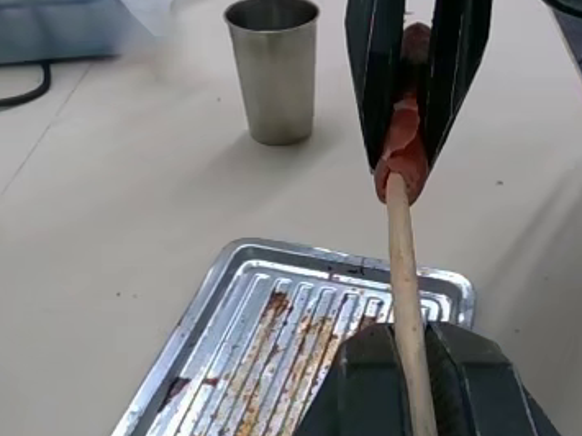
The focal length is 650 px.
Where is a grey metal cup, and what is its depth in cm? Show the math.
Pixel: (271, 28)
Edges: (238, 70), (313, 70)
Span in pixels = 313 - 238 = 75 px
Real span ≈ 5.0 cm
Depth = focal length · real span / span in pixels = 650 · 5.0 / 75 = 43.3 cm
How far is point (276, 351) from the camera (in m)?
0.311
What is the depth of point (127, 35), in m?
0.529
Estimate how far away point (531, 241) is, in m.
0.371
